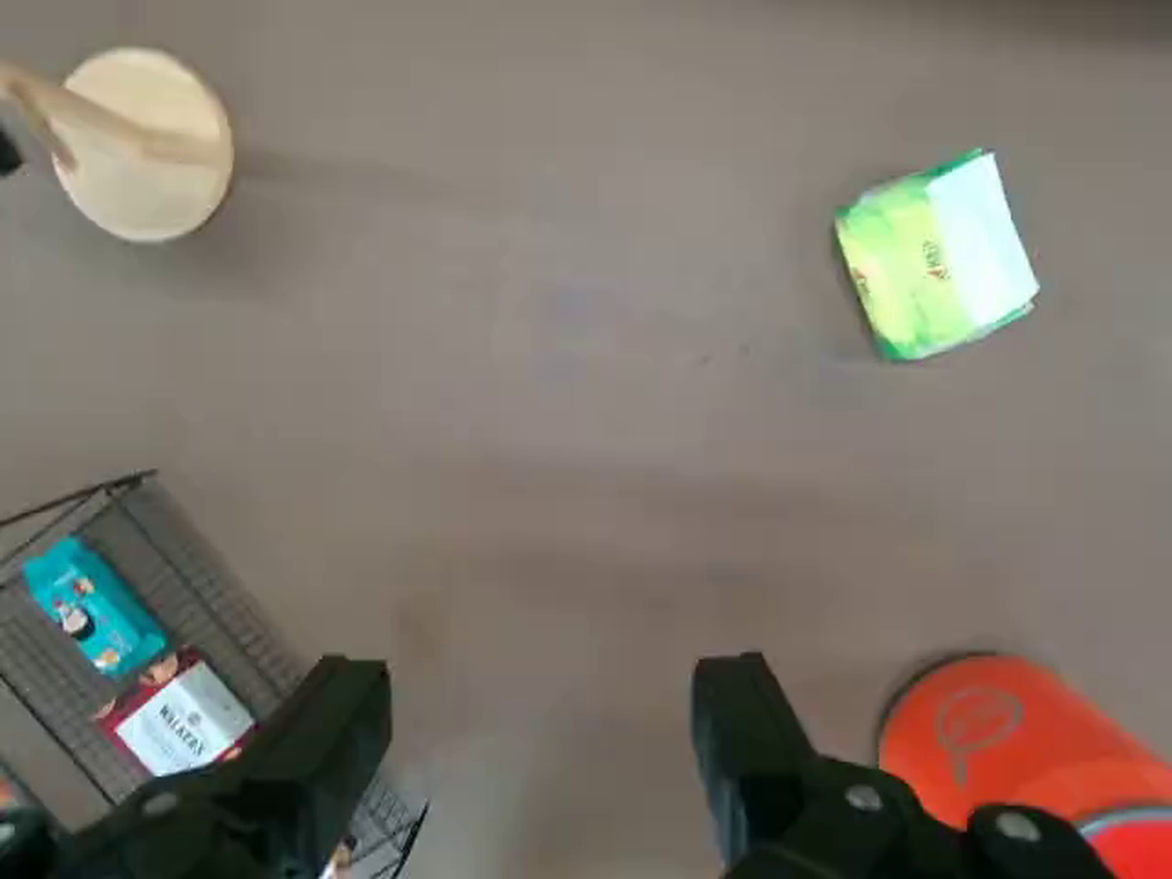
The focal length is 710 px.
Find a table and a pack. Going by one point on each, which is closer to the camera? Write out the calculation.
Table: at (548, 403), depth ~ 60.2 cm
Pack: at (934, 259), depth ~ 51.0 cm
Compare the depths: 51.0 < 60.2
Closer: pack
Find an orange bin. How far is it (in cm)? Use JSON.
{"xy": [1024, 749], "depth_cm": 48.1}
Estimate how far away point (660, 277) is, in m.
0.58
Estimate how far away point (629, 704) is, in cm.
63.4
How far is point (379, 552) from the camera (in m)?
0.63
